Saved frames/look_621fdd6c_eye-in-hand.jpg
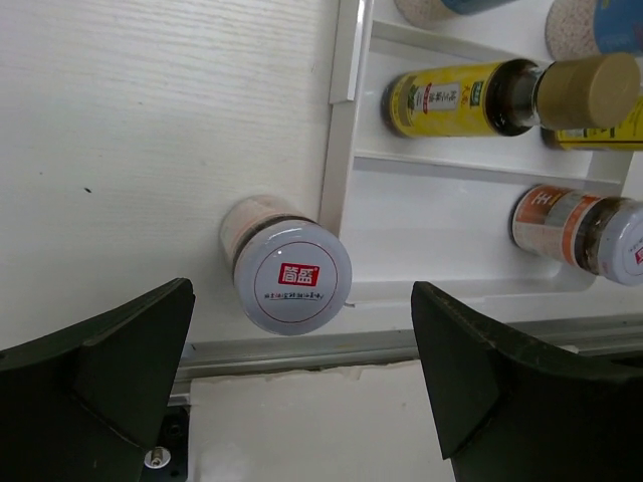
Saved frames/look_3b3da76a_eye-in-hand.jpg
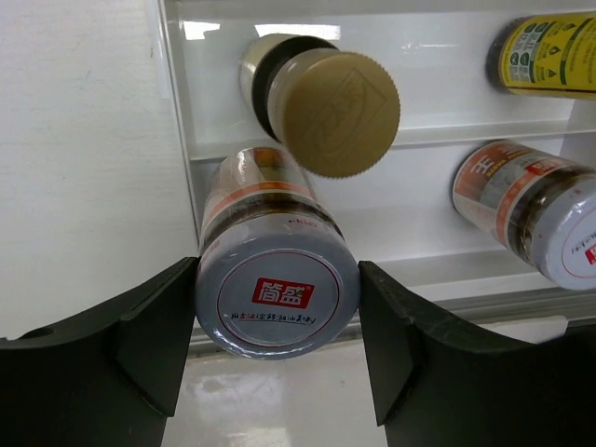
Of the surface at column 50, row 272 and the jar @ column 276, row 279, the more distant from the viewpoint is the surface at column 50, row 272.
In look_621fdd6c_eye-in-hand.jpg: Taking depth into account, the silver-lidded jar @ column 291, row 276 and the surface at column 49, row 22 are 19.4 centimeters apart.
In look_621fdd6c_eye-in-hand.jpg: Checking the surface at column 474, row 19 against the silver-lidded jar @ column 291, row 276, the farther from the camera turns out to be the surface at column 474, row 19.
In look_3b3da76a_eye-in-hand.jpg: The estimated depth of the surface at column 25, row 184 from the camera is 23.2 centimeters.
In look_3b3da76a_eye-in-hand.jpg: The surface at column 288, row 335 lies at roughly 13.8 centimeters from the camera.
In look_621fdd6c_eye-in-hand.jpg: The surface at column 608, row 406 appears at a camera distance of 4.9 centimeters.
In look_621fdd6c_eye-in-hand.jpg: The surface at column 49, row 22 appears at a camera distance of 21.6 centimeters.
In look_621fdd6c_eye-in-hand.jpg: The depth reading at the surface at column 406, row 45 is 27.5 centimeters.
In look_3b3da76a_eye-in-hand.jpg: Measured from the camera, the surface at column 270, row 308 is 13.1 centimeters away.
